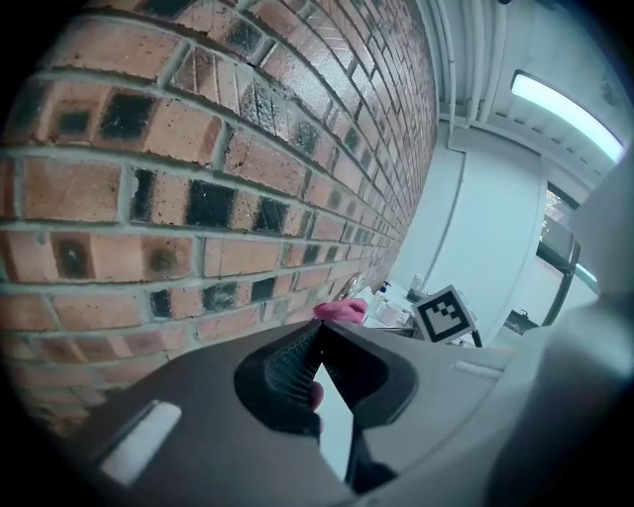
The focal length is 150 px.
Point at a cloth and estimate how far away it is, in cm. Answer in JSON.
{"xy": [342, 310], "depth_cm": 26.7}
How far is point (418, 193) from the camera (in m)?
1.104
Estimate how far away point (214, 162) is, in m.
0.112
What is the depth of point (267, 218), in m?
0.187
